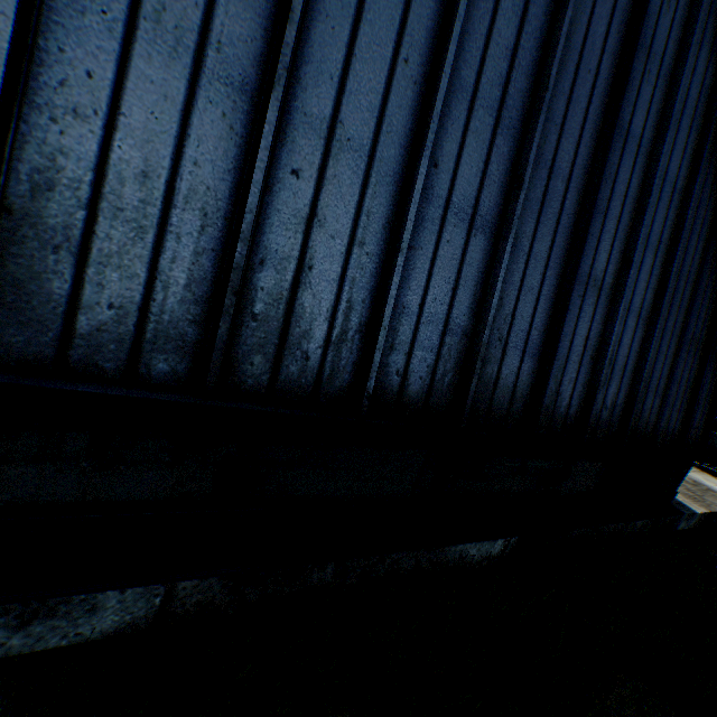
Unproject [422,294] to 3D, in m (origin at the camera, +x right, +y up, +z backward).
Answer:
(0.68, 0.68, -3.81)

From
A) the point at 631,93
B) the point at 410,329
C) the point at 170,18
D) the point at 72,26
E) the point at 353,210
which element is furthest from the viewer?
the point at 631,93

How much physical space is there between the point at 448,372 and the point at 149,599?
3503 millimetres

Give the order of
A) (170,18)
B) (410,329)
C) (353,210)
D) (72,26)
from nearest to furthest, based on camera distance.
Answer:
(72,26) → (170,18) → (353,210) → (410,329)

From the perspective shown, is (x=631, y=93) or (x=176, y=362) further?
(x=631, y=93)

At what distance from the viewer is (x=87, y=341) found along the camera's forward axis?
243cm

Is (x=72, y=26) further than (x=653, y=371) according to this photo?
No

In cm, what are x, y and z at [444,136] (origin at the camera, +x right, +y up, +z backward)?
(87, 225, -363)

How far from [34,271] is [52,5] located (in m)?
1.55

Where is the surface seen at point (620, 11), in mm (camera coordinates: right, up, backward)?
(3438, 4556, -4711)

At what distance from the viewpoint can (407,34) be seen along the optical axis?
325 centimetres

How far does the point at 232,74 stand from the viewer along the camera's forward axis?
2.61 metres

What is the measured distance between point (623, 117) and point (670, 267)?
286cm

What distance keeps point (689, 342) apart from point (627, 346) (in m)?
2.66

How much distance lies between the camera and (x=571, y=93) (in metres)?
4.49

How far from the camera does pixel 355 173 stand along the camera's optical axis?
321 cm

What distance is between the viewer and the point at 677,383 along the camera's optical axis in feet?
24.9

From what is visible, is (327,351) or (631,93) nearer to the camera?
(327,351)

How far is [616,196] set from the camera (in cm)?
535

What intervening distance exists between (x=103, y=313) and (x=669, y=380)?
31.2 ft

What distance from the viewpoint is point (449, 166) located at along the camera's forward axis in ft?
12.2

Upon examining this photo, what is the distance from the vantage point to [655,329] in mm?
6426

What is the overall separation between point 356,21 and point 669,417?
29.8ft
